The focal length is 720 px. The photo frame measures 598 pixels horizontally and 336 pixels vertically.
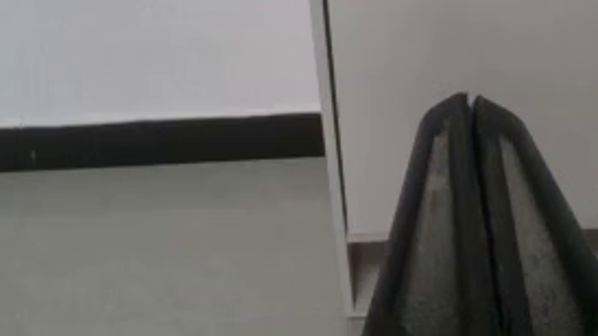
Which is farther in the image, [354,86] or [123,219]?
[123,219]

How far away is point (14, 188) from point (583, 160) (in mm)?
769

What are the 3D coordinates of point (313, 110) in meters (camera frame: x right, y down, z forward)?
(0.023, -0.080, 0.990)

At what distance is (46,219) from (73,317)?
167 mm

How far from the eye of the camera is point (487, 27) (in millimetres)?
551

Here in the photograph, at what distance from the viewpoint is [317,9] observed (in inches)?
20.80

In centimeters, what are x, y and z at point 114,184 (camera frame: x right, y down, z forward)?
(-24.8, 2.2, 104.1)

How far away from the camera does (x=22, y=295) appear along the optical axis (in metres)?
0.944

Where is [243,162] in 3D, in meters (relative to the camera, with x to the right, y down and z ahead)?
(-0.074, -0.009, 1.042)

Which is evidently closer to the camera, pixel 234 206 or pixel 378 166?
pixel 378 166

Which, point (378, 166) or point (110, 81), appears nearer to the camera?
point (378, 166)

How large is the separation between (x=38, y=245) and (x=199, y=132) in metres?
0.250

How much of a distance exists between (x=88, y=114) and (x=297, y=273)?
36.3cm

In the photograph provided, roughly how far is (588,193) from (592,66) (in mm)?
162

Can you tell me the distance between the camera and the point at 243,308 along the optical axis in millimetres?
889

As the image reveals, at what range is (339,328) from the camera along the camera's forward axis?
0.851 m

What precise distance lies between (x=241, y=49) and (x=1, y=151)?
14.70 inches

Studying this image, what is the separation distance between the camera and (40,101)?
1006 millimetres

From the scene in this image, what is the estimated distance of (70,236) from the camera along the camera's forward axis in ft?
3.258

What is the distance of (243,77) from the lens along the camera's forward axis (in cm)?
97.1

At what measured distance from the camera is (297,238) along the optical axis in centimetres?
94.5
